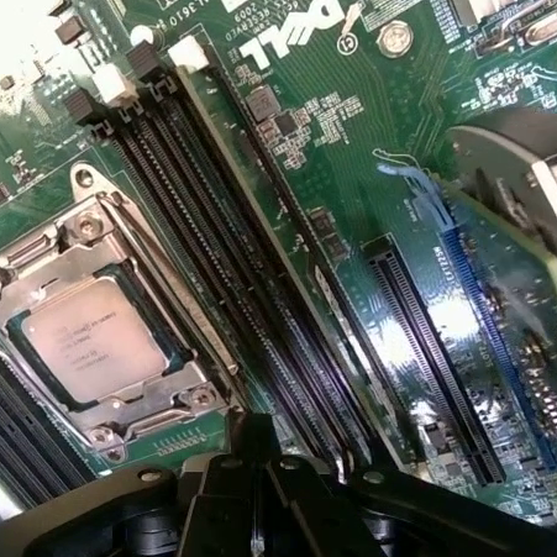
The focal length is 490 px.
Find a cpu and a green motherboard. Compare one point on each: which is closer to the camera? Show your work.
Cpu: pixel (96, 339), depth ≈ 16.4 cm
Green motherboard: pixel (335, 113), depth ≈ 13.1 cm
Compare the depths: 13.1 < 16.4
Closer to the camera: green motherboard
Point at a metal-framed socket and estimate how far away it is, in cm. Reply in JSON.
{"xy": [92, 227], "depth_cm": 15.1}
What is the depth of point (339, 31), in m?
0.123
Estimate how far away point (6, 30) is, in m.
0.137
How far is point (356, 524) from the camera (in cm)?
8.1
